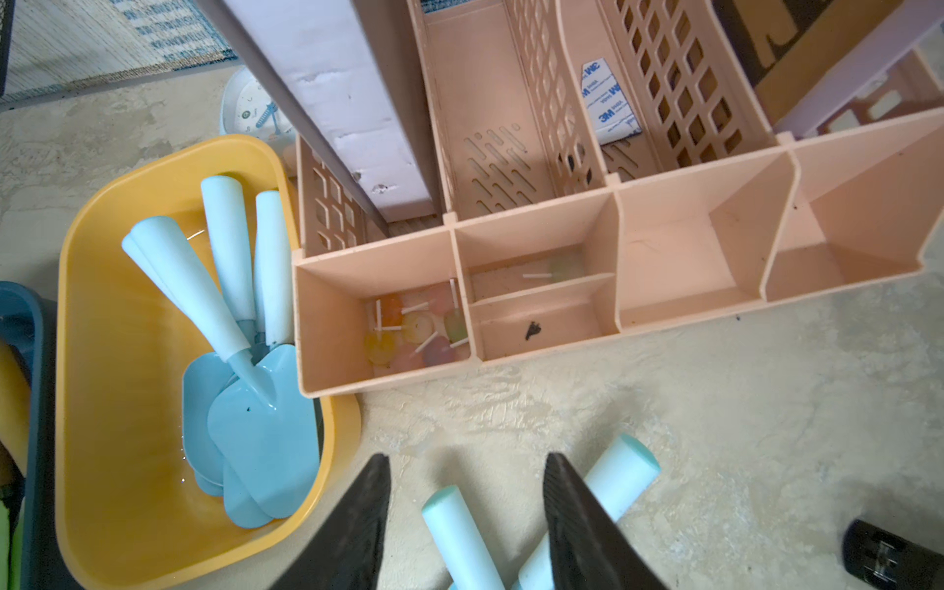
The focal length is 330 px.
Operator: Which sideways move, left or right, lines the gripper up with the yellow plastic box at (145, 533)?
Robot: left
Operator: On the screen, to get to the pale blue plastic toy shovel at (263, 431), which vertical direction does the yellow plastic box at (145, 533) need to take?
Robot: up
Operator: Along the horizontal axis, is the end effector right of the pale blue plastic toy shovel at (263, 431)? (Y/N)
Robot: Y
